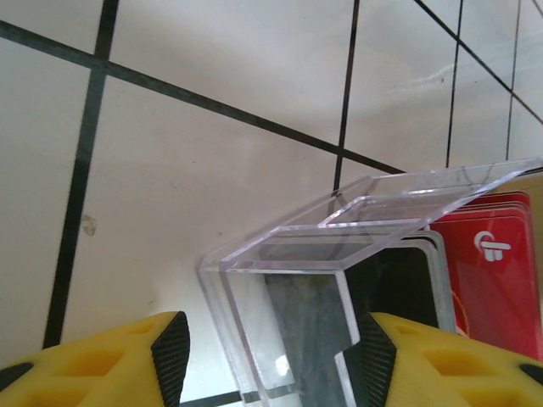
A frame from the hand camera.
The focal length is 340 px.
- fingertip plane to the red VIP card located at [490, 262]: 1.8 centimeters
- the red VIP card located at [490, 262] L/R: Right
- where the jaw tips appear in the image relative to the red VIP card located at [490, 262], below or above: Below
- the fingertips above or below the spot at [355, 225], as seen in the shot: Below
